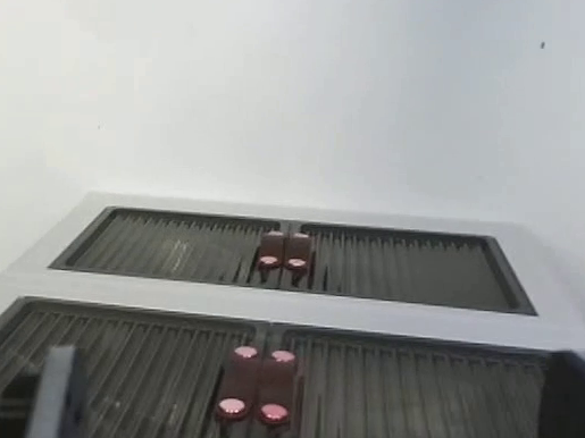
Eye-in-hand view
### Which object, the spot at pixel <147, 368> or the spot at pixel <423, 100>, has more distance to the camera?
The spot at pixel <423, 100>.

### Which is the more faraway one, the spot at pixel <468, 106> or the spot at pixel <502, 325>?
The spot at pixel <468, 106>.

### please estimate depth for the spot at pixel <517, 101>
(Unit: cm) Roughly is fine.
88cm.

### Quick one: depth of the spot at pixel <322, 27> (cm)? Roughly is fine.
87cm.

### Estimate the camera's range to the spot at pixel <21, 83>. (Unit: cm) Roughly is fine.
91cm.

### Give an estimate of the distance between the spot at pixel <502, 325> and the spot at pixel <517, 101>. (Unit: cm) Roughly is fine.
33cm.

